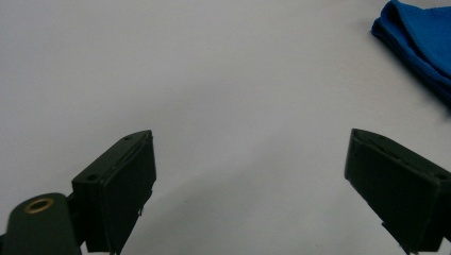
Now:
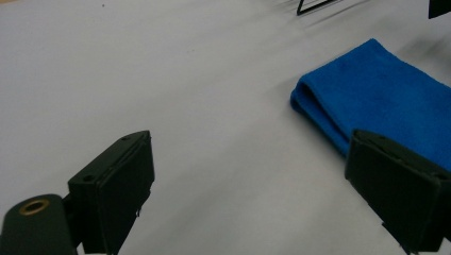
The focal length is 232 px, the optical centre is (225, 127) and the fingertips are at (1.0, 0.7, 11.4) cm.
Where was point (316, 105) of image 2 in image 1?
[401, 29]
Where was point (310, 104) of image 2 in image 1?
[394, 28]
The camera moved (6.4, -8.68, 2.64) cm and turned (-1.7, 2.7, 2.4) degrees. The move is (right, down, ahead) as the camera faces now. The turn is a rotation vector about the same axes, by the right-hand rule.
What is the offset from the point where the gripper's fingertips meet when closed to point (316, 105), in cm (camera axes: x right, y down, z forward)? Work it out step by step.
In image 1: (401, 29)
Lens distortion: small
Without the rotation = (401, 29) rotated by (1.7, -2.7, -2.4) degrees = (382, 17)
Shift in y = 17 − 105 = -88 px
Pixels from centre = 17 − 127 = -110 px
Depth = (focal length × move down − pixels from centre × move ahead) ÷ shift = (232 × (-8.68) − (-110) × 2.64) ÷ (-88) = (-2013.76 − (-290.4)) ÷ (-88) = -1723.36 ÷ (-88) = 19.6 cm
Right of the camera = (x − centre x) × depth ÷ focal length = (316 − 225) × 19.6 ÷ 232 = 7.7 cm
Down from the camera = (y − centre y) × depth ÷ focal length = (105 − 127) × 19.6 ÷ 232 = -1.9 cm
From the fingertips = (right, down, depth) − fingertips = (7.7, -1.9, 19.6) − (1.0, 0.7, 11.4) = (6.7, -2.6, 8.2) cm
If I closed now, would that point be between the fingertips? no
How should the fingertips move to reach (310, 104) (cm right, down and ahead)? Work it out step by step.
In image 1: (394, 28)
Lens distortion: small
Without the rotation = (394, 28) rotated by (1.7, -2.7, -2.4) degrees = (376, 16)
Shift in y = 16 − 104 = -88 px
Pixels from centre = 16 − 127 = -111 px
Depth = (focal length × move down − pixels from centre × move ahead) ÷ shift = (232 × (-8.68) − (-111) × 2.64) ÷ (-88) = (-2013.76 − (-293.04)) ÷ (-88) = -1720.72 ÷ (-88) = 19.6 cm
Right of the camera = (x − centre x) × depth ÷ focal length = (310 − 225) × 19.6 ÷ 232 = 7.2 cm
Down from the camera = (y − centre y) × depth ÷ focal length = (104 − 127) × 19.6 ÷ 232 = -1.9 cm
From the fingertips = (right, down, depth) − fingertips = (7.2, -1.9, 19.6) − (1.0, 0.7, 11.4) = (6.2, -2.6, 8.2) cm
If I closed now, would that point be between the fingertips? no
